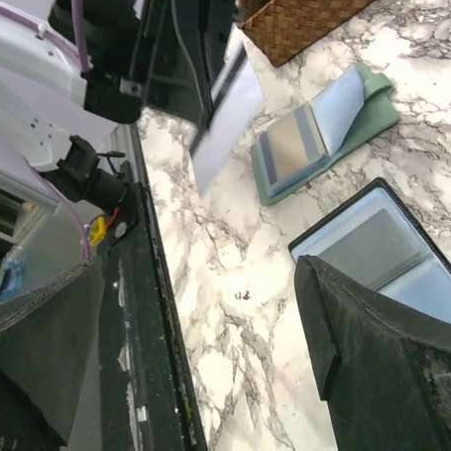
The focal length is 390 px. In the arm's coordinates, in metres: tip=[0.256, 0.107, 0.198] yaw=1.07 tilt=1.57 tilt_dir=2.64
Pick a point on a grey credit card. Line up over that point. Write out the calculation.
Grey credit card: pixel (375, 253)
Where the gripper would land: (400, 378)
Gap right in the image ~ 0.014 m (measured parallel to the ground, though from here the point appears left of the landing spot)
Gap up in the image ~ 0.086 m
Image right, in the arm's axes = (cos(yaw), sin(yaw)) = (cos(1.07), sin(1.07)) = (0.480, 0.877)
Image up, in the arm's axes = (-sin(yaw), cos(yaw)) = (-0.877, 0.480)
Move = gap right * image right + gap up * image up = 0.014 * (0.480, 0.877) + 0.086 * (-0.877, 0.480) = (-0.069, 0.054) m
New position = tip + move = (0.256, 0.107) + (-0.069, 0.054) = (0.187, 0.161) m
Distance to move = sqrt((-0.069)**2 + 0.054**2) = 0.088 m
Lined up already (within 0.02 m)? 0.088 >= 0.02, so no
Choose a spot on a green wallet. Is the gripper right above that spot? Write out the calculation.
Green wallet: pixel (377, 116)
Where the gripper would land: (400, 378)
Gap right in the image ~ 0.054 m (measured parallel to the ground, though from here the point appears left of the landing spot)
Gap up in the image ~ 0.221 m
Image right, in the arm's axes = (cos(yaw), sin(yaw)) = (cos(1.07), sin(1.07)) = (0.480, 0.877)
Image up, in the arm's axes = (-sin(yaw), cos(yaw)) = (-0.877, 0.480)
Move = gap right * image right + gap up * image up = 0.054 * (0.480, 0.877) + 0.221 * (-0.877, 0.480) = (-0.168, 0.153) m
New position = tip + move = (0.256, 0.107) + (-0.168, 0.153) = (0.088, 0.260) m
Distance to move = sqrt((-0.168)**2 + 0.153**2) = 0.227 m
Lined up (within 0.02 m)? 0.227 >= 0.02, so no
